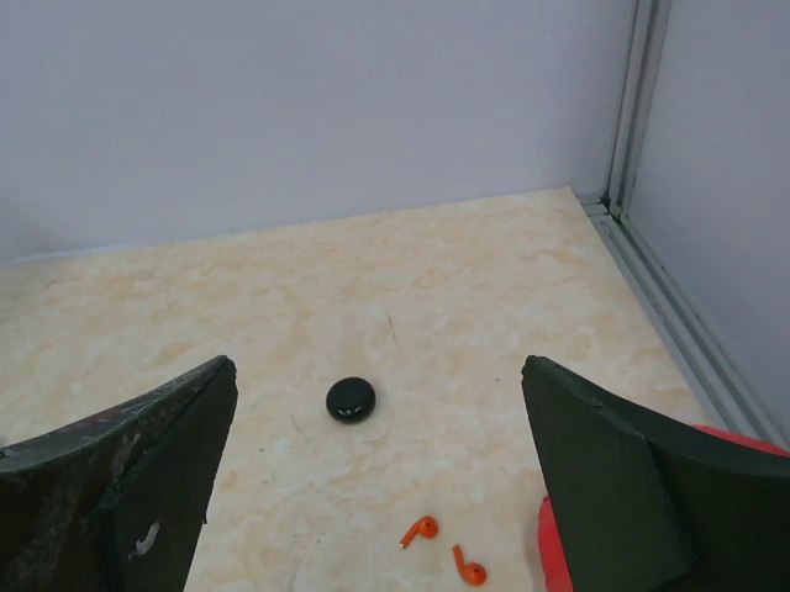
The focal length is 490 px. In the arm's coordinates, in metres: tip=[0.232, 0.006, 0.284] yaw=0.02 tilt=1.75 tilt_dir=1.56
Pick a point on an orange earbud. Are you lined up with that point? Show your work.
Orange earbud: at (426, 527)
Spot straight below the gripper: below the picture
Gap right in the picture ≈ -0.010 m
Gap up in the picture ≈ 0.074 m
Picture right, in the arm's axes = (cos(yaw), sin(yaw)) = (cos(0.02), sin(0.02)) = (1.000, 0.020)
Picture up, in the arm's axes = (-sin(yaw), cos(yaw)) = (-0.020, 1.000)
Move = gap right · picture right + gap up · picture up = -0.010 · (1.000, 0.020) + 0.074 · (-0.020, 1.000) = (-0.011, 0.074) m
Goal = tip + move = (0.232, 0.006) + (-0.011, 0.074) = (0.221, 0.080) m
Distance to move = √((-0.011)² + 0.074²) = 0.075 m
Lined up (within 0.02 m)? 0.075 ≥ 0.02, so no
